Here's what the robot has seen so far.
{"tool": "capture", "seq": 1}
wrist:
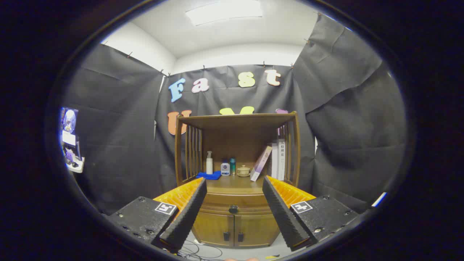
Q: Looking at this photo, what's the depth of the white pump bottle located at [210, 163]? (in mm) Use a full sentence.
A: The z-distance from the camera to the white pump bottle located at [210, 163] is 729 millimeters.
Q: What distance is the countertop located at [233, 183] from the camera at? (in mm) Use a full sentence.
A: The countertop located at [233, 183] is at a depth of 552 millimeters.
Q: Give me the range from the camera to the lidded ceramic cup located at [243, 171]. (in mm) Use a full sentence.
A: The range from the camera to the lidded ceramic cup located at [243, 171] is 685 millimeters.
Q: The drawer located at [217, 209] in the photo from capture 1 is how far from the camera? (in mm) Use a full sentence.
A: The camera is separated from the drawer located at [217, 209] in the photo from capture 1 by 381 millimeters.
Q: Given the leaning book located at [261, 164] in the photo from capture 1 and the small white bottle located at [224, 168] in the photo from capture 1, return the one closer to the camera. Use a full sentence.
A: Depth-wise, of the leaning book located at [261, 164] in the photo from capture 1 and the small white bottle located at [224, 168] in the photo from capture 1, the nearer is the leaning book.
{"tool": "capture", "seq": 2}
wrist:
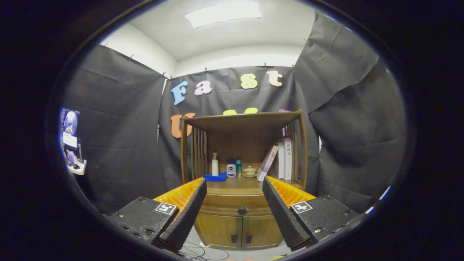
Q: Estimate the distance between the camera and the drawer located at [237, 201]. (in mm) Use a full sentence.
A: The range from the camera to the drawer located at [237, 201] is 391 millimeters.
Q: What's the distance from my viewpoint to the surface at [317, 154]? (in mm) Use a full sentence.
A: Relative to the camera, the surface at [317, 154] sits at a depth of 899 millimeters.
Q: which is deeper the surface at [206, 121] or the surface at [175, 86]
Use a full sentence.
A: Of the surface at [206, 121] and the surface at [175, 86], the more remote from the camera is the surface at [175, 86].
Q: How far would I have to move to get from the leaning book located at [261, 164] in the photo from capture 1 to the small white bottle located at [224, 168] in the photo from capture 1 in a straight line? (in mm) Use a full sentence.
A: The vector from the leaning book located at [261, 164] in the photo from capture 1 to the small white bottle located at [224, 168] in the photo from capture 1 has a length of 256 millimeters.
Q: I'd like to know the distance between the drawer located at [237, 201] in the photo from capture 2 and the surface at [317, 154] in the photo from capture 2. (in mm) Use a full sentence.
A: The real-world distance between the drawer located at [237, 201] in the photo from capture 2 and the surface at [317, 154] in the photo from capture 2 is approximately 940 millimeters.
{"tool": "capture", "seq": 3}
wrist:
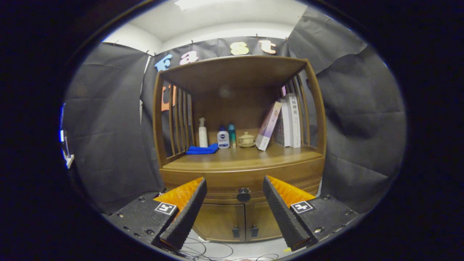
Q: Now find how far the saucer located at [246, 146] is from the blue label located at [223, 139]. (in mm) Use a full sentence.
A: The Euclidean distance from the blue label located at [223, 139] to the saucer located at [246, 146] measures 131 millimeters.
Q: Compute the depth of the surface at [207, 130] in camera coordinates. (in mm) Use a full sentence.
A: The distance between the lens and the surface at [207, 130] is 636 millimeters.
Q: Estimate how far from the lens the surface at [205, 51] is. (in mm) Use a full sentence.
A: The estimated depth of the surface at [205, 51] from the camera is 961 millimeters.
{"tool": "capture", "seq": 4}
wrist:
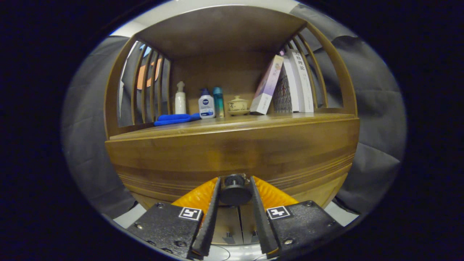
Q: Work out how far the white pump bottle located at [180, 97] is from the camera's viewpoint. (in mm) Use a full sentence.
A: The camera depth at the white pump bottle located at [180, 97] is 414 millimeters.
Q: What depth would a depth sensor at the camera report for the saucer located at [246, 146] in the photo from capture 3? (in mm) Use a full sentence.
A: From the look of it, the saucer located at [246, 146] in the photo from capture 3 is 569 millimeters from the camera.
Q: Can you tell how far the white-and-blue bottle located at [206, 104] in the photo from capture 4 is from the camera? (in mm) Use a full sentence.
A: Measured from the camera, the white-and-blue bottle located at [206, 104] in the photo from capture 4 is 426 millimeters away.
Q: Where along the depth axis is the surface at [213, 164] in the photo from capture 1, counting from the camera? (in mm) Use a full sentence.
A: The camera's distance to the surface at [213, 164] in the photo from capture 1 comes out to 780 millimeters.
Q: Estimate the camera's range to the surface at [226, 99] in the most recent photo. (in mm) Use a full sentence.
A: The surface at [226, 99] in the most recent photo lies at roughly 471 millimeters from the camera.
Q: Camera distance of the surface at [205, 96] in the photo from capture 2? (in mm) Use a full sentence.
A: The z-distance from the camera to the surface at [205, 96] in the photo from capture 2 is 1253 millimeters.
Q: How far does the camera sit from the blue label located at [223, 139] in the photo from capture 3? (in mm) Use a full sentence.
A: The z-distance from the camera to the blue label located at [223, 139] in the photo from capture 3 is 607 millimeters.
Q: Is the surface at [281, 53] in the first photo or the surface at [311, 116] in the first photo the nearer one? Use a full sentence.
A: Of the surface at [281, 53] in the first photo and the surface at [311, 116] in the first photo, the one in front from the camera's view is the surface at [311, 116] in the first photo.
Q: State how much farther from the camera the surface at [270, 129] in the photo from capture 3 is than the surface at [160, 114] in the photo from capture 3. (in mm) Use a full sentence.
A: The surface at [270, 129] in the photo from capture 3 is more remote from the camera than the surface at [160, 114] in the photo from capture 3 by 134 millimeters.
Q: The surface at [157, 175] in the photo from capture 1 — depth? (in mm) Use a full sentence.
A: The camera depth at the surface at [157, 175] in the photo from capture 1 is 936 millimeters.
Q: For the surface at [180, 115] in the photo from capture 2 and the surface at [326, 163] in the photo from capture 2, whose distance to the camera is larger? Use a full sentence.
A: Of the surface at [180, 115] in the photo from capture 2 and the surface at [326, 163] in the photo from capture 2, the camera is farther from the surface at [180, 115] in the photo from capture 2.
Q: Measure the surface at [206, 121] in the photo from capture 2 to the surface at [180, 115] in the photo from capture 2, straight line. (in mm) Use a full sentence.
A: The actual distance between the surface at [206, 121] in the photo from capture 2 and the surface at [180, 115] in the photo from capture 2 is close to 811 millimeters.
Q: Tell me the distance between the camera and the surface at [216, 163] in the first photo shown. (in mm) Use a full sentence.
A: The surface at [216, 163] in the first photo shown has a depth from the camera of 778 millimeters.
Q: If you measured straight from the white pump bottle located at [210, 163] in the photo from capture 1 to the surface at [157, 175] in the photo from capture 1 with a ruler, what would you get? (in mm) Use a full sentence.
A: The straight-line distance between the white pump bottle located at [210, 163] in the photo from capture 1 and the surface at [157, 175] in the photo from capture 1 is 744 millimeters.
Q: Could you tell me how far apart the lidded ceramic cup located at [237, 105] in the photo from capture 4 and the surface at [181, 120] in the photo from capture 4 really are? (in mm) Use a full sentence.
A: The direct distance between the lidded ceramic cup located at [237, 105] in the photo from capture 4 and the surface at [181, 120] in the photo from capture 4 works out to 199 millimeters.
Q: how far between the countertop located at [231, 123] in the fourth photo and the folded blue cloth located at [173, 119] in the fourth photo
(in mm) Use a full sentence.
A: The countertop located at [231, 123] in the fourth photo and the folded blue cloth located at [173, 119] in the fourth photo are 271 millimeters apart.
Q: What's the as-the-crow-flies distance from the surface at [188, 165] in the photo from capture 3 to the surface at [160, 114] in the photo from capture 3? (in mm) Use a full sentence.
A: A straight line from the surface at [188, 165] in the photo from capture 3 to the surface at [160, 114] in the photo from capture 3 would be 219 millimeters long.
